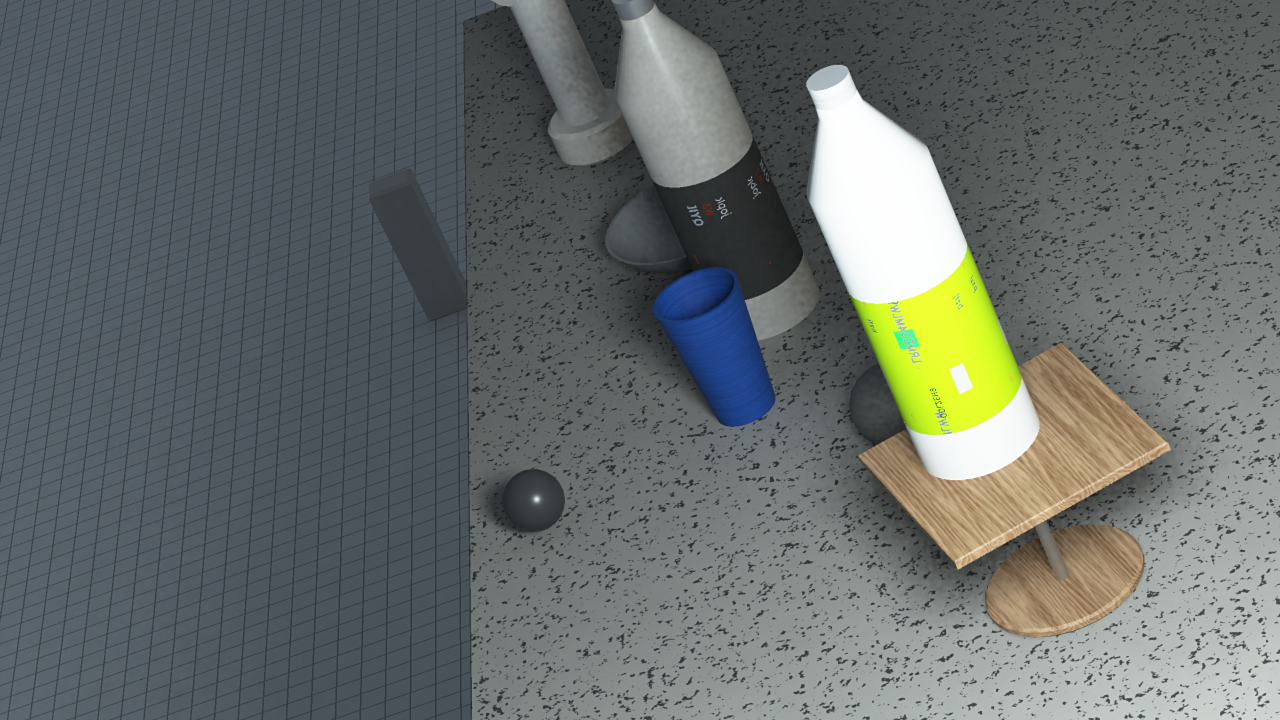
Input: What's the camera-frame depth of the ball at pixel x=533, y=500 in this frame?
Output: It's 11.3 ft away.
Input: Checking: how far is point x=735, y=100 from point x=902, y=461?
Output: About 1.6 ft apart.
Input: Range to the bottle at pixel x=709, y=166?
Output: I'd say 11.4 ft.
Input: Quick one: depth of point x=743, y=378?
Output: 11.3 ft, roughly.
